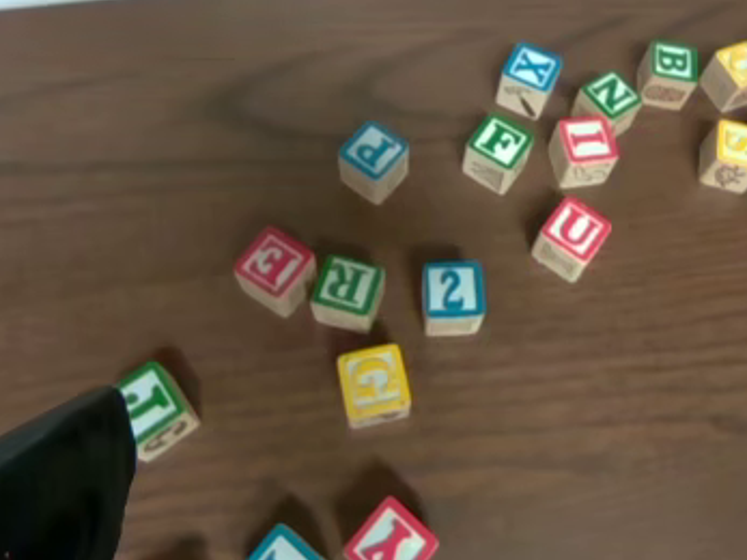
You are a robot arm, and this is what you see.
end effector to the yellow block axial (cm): 18
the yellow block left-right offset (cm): left by 4
